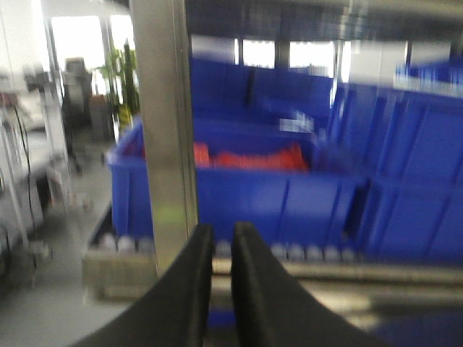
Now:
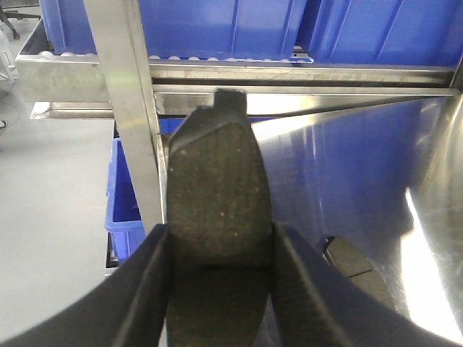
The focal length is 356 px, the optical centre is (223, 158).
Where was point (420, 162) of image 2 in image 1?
out of view
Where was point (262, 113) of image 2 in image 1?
hidden
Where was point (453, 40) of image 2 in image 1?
out of view
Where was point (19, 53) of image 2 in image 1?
[87, 244]
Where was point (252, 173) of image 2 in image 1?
moved
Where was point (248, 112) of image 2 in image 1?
hidden
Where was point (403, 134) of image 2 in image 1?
out of view
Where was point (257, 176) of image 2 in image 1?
moved
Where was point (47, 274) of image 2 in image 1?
out of view
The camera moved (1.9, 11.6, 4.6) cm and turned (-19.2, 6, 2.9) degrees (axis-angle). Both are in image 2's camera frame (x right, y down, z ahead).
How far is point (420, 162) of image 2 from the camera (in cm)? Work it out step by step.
Same point in image 1: out of view, so can't triangulate
Depth ≈ 51.0 cm
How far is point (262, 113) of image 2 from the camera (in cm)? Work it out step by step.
Same point in image 1: hidden, so can't triangulate
Depth ≈ 61.0 cm
